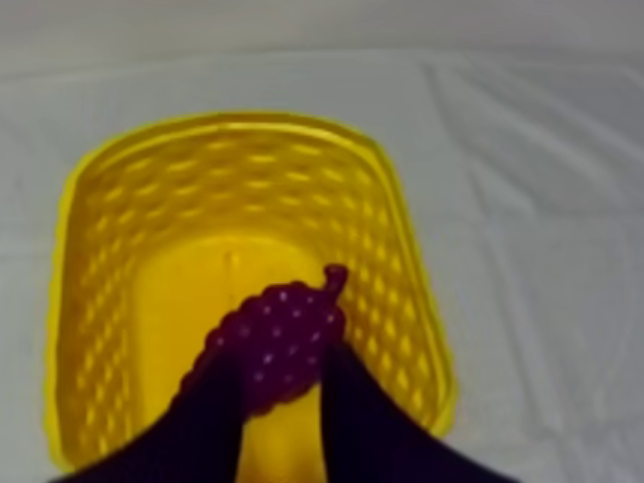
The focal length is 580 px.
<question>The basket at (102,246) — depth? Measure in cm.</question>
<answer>I'd say 32.6 centimeters.</answer>
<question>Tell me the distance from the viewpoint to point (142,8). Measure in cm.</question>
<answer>Somewhere near 45.7 centimeters.</answer>
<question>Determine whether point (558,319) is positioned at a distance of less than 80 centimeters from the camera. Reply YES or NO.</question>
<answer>YES</answer>
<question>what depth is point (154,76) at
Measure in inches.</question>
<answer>Estimated at 19.0 inches.</answer>
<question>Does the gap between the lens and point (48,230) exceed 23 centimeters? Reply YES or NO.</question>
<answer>YES</answer>
